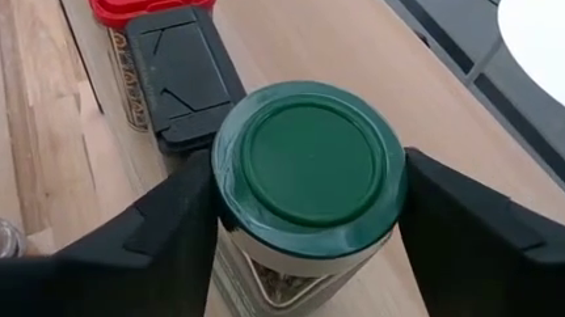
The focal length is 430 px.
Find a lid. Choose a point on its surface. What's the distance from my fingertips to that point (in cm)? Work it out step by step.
Where the fingertips would meet: pixel (311, 170), depth ≈ 10.9 cm
Lid: pixel (308, 152), depth ≈ 9.5 cm
Ahead = object depth − fingertip depth = 9.5 − 10.9 = -1.4 cm
Right of the fingertips ≈ -0.2 cm
Down from the fingertips ≈ -0.6 cm
Straight-line distance = √(ahead² + right² + down²) = √((-1.4)² + (-0.2)² + (-0.6)²) = 1.5 cm
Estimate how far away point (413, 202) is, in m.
0.091
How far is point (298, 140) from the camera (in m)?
0.096
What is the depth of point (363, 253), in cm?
8.7
